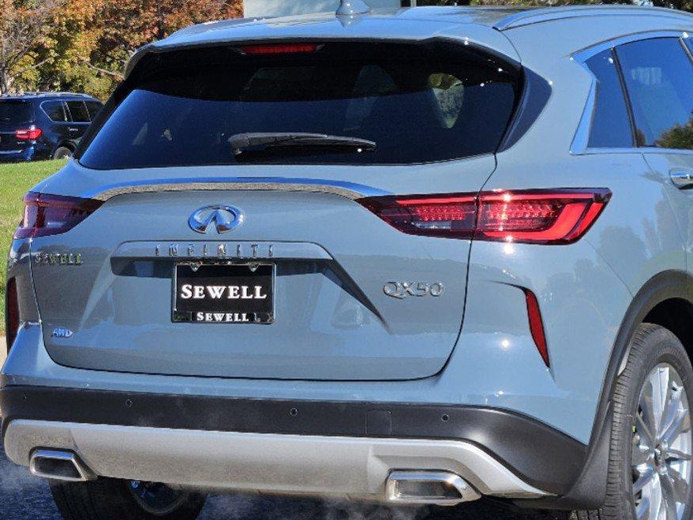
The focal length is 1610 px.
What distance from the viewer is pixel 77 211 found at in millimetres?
5001

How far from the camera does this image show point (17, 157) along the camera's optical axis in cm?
3302

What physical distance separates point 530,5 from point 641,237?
1170mm

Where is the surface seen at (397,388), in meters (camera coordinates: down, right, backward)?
(0.36, 0.14, -4.47)

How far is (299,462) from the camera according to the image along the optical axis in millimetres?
4539

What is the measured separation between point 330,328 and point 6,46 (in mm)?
53170

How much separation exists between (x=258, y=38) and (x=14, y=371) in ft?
4.20

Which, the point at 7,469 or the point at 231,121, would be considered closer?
the point at 231,121

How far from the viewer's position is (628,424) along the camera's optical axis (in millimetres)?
4773

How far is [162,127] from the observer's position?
201 inches

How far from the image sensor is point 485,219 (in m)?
4.45

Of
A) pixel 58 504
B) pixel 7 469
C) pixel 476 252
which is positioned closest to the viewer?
pixel 476 252

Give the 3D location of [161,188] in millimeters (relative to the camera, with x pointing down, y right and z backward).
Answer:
(-212, -546, -4825)

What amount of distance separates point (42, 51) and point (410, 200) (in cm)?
5479

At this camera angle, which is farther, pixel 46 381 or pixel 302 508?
pixel 302 508

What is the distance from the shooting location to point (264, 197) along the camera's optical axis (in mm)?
4659

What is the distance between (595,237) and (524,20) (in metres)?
0.87

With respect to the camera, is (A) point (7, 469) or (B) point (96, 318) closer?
(B) point (96, 318)

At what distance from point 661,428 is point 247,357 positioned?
140 cm

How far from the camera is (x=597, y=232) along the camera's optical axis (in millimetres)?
4620

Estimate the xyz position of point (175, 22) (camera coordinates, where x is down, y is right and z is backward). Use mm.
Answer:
(-8291, -5946, -57138)

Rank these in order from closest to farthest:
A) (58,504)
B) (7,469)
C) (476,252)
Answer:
(476,252) → (58,504) → (7,469)

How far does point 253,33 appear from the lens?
512cm
